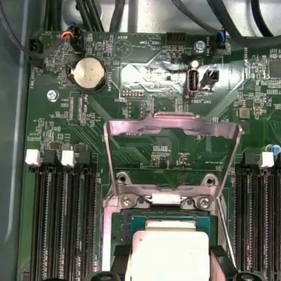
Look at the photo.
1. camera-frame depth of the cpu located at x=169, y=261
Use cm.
14.9 cm.
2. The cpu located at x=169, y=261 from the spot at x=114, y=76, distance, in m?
0.117 m.
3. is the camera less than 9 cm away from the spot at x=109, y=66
No.
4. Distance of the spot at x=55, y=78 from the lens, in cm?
18.0 cm.
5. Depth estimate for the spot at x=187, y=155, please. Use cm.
17.2 cm.
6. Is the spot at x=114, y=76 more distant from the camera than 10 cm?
Yes.
